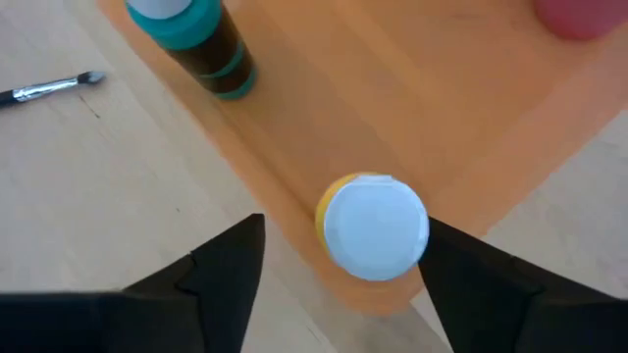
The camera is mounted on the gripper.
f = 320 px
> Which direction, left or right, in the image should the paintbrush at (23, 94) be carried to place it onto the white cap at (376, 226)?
right
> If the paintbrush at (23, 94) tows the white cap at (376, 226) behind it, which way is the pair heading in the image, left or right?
left
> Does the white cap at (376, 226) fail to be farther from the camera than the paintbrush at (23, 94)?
yes
